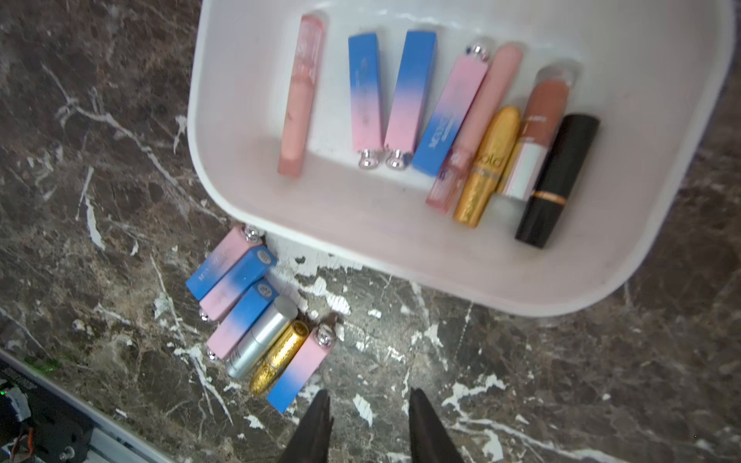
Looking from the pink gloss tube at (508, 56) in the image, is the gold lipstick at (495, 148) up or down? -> Down
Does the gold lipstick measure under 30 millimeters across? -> Yes
